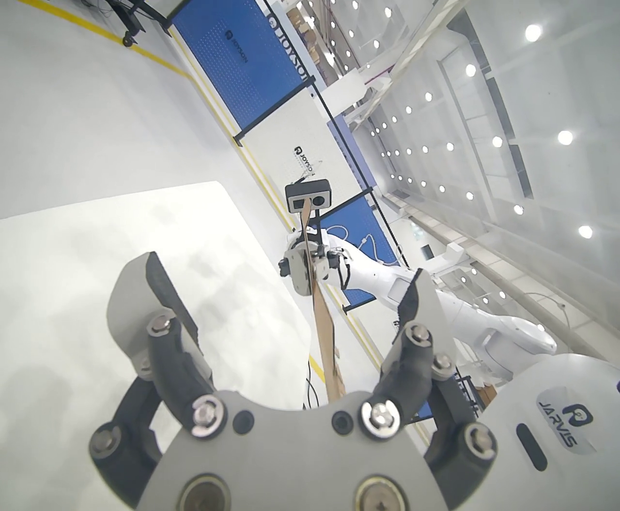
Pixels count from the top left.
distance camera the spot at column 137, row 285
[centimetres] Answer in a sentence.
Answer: The z-distance from the camera to the spot at column 137, row 285 is 8.3 centimetres.
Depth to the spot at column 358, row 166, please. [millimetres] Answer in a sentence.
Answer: Measured from the camera, the spot at column 358, row 166 is 2800 millimetres away.
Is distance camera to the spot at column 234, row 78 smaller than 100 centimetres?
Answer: No
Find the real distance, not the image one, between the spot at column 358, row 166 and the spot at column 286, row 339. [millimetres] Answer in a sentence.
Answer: Measured in 3D, the distance from the spot at column 358, row 166 to the spot at column 286, row 339 is 2663 millimetres.
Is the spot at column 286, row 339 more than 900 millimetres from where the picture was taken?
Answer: No
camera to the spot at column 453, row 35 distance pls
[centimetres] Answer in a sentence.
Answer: The estimated depth of the spot at column 453, row 35 from the camera is 360.1 centimetres.
